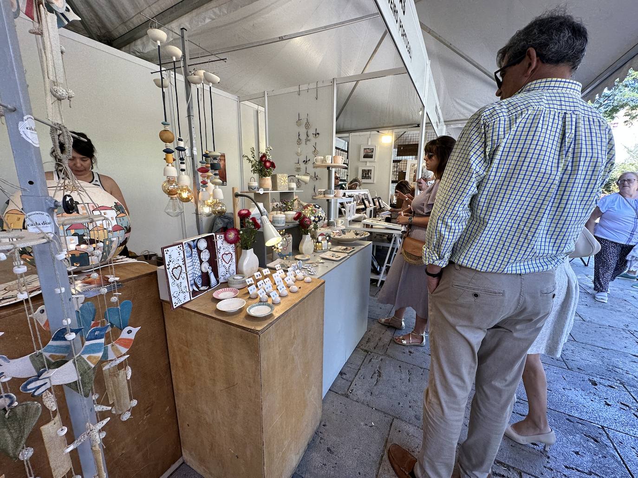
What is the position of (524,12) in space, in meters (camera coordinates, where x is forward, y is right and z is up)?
(2.84, 2.24, 2.46)

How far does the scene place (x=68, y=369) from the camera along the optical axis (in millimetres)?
439

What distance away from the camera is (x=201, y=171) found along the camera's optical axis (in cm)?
126

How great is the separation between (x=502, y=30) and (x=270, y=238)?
409 cm

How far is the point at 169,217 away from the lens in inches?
121

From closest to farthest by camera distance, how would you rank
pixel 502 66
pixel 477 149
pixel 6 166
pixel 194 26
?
pixel 477 149 → pixel 502 66 → pixel 6 166 → pixel 194 26

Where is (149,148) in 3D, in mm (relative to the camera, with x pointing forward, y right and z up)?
(2734, -1776, 948)

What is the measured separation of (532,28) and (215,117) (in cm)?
336

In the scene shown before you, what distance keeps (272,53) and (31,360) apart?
3864 mm

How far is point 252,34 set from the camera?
114 inches

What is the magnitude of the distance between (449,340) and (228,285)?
0.97m

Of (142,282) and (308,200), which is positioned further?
(308,200)

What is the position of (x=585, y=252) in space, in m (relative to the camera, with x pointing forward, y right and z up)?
(1.22, 1.25, -0.06)

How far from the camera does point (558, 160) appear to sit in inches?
33.6

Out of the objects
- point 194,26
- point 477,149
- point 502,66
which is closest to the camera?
point 477,149

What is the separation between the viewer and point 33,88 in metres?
1.82

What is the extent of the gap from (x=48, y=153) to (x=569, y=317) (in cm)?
364

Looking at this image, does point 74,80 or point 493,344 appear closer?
point 493,344

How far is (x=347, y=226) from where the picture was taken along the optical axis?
312 cm

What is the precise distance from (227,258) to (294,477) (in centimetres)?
111

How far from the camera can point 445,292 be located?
1028mm

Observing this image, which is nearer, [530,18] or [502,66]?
[502,66]

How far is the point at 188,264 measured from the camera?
1021mm
